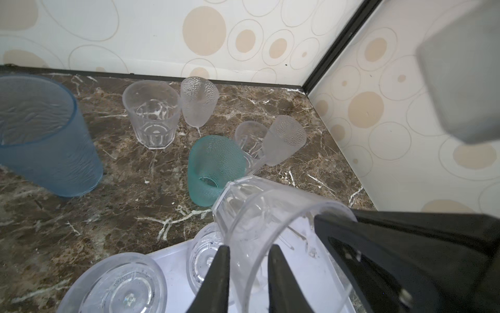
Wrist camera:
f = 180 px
<question>If a torch held at the camera lights two identical objects, which ends up lit more weakly, the tall blue tumbler located at <47, 150> or the frosted tumbler located at <162, 100>?
A) the tall blue tumbler B) the frosted tumbler</question>
<answer>B)</answer>
<question>Which side of the frosted tumbler located at <162, 100> would I tap, right or left as seen in the image, to move it farther from the tall blue tumbler located at <47, 150>?
A) right B) left</question>
<answer>B)</answer>
<question>Moving the tall blue tumbler located at <47, 150> and the teal tumbler located at <209, 152> only sideways so that one eclipses the other as seen from the camera, which gets eclipsed, the teal tumbler located at <209, 152> or the tall blue tumbler located at <47, 150>?
A) the teal tumbler B) the tall blue tumbler</question>
<answer>A)</answer>
<question>From the viewpoint of someone looking back toward the camera, is the frosted tumbler located at <162, 100> right of the tall blue tumbler located at <47, 150>?
A) yes B) no</question>
<answer>B)</answer>
<question>Turn the image a quarter turn counterclockwise. Which of the frosted tumbler located at <162, 100> or the tall blue tumbler located at <47, 150> would then be further left?
A) the tall blue tumbler B) the frosted tumbler</question>
<answer>B)</answer>
